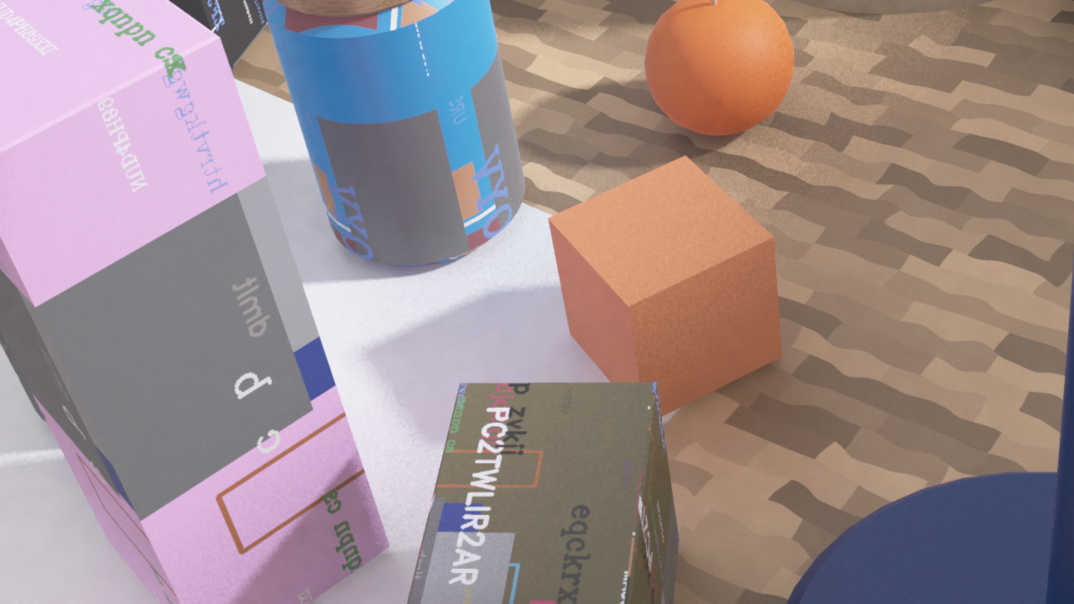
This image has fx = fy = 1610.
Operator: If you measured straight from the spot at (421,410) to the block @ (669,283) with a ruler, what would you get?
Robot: About 10.8 cm.
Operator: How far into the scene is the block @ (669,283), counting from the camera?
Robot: About 51.7 cm.
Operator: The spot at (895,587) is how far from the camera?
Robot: About 46.5 cm.
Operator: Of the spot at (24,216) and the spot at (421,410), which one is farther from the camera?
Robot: The spot at (421,410).
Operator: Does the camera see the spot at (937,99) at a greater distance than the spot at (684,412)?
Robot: Yep.
